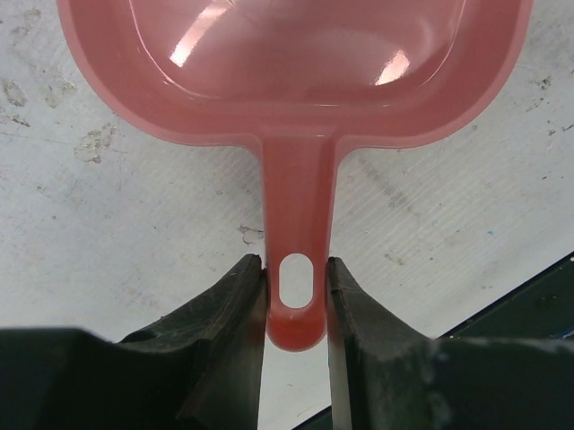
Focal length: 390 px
1. From the camera's point of view, how much farther is the surface at (381, 235) than the surface at (119, 78), in millimeters? Leave out the unit.
58
2. From the camera, how far is the surface at (72, 107), in millimeters? Leave out the unit.
158
3. Distance of the surface at (326, 61) from the lens, in millimeters? Leave out the unit.
148
4. Tell me the distance from the viewpoint to the surface at (529, 285). Give it in millimeters. Leave out the unit.
229
5. Given 100 millimeters, is the surface at (65, 91) nearer the camera than that? Return a boolean.
false
